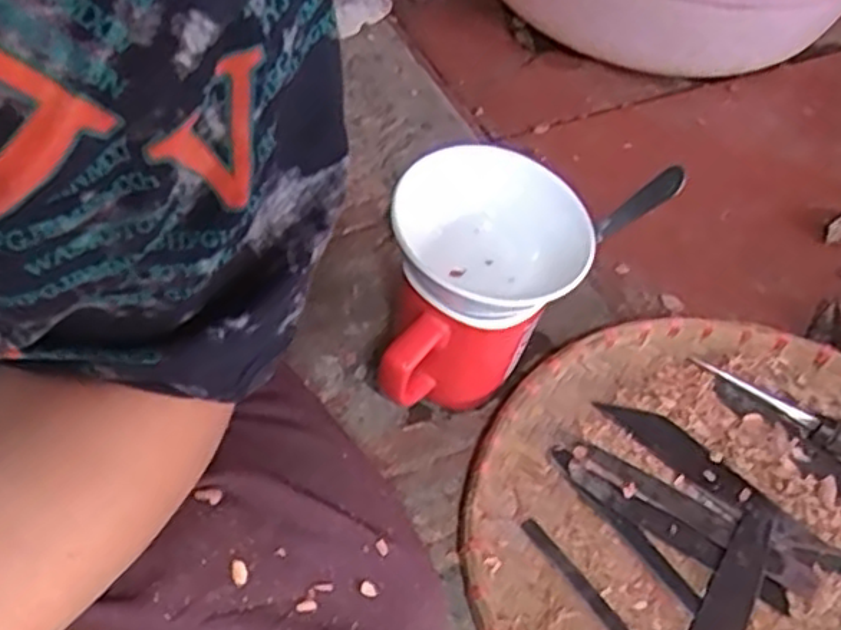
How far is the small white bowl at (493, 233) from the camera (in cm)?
42.5
